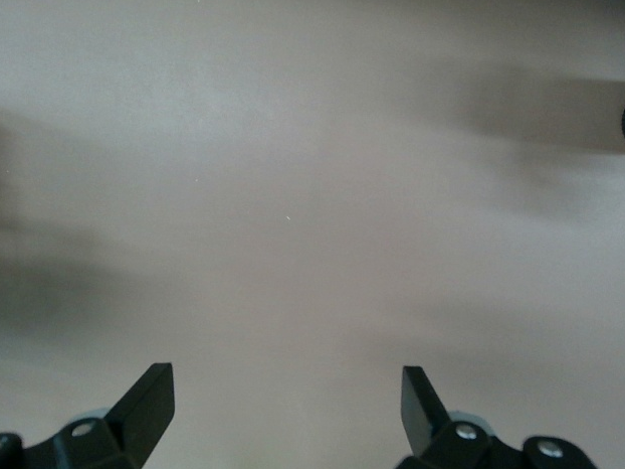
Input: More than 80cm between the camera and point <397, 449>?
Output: no
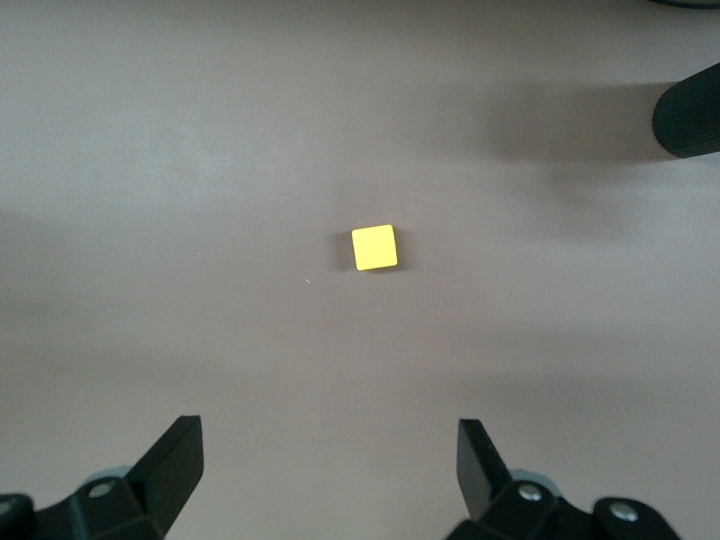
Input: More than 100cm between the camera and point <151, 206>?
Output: no
